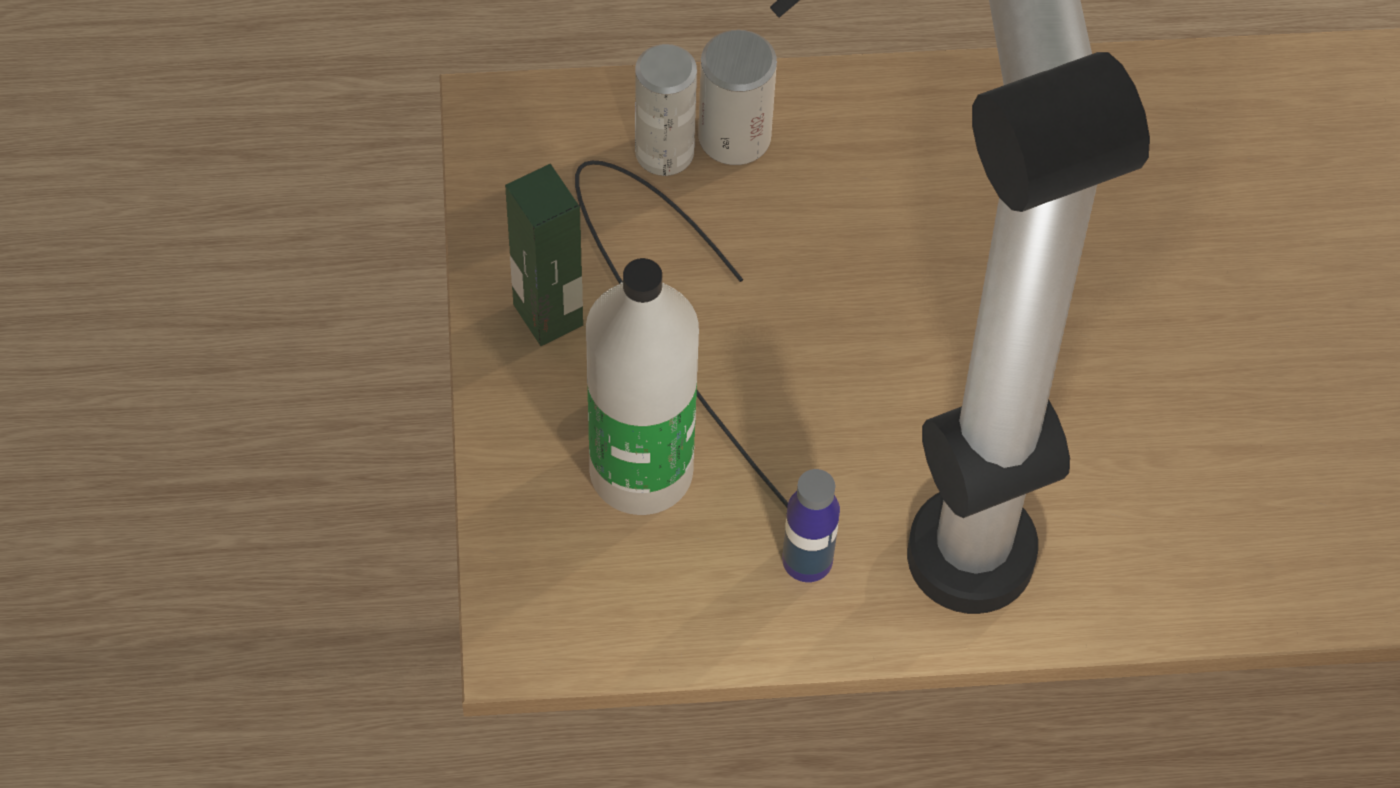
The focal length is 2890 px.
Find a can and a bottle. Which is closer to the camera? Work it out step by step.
Can: at (665, 109), depth ≈ 250.0 cm
Bottle: at (641, 391), depth ≈ 224.3 cm
Depths: 224.3 < 250.0
Answer: bottle
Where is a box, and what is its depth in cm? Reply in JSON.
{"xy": [545, 254], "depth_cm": 238.2}
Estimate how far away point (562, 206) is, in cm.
235.0
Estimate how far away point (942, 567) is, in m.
2.369
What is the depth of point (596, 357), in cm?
223.2
